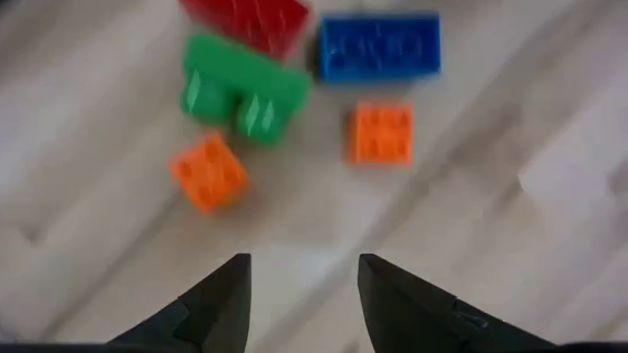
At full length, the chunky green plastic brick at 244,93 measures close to fifty-nine millimetres.
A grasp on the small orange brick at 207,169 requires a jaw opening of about thirty-one millimetres.
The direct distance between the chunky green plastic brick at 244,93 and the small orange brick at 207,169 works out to forty-three millimetres.
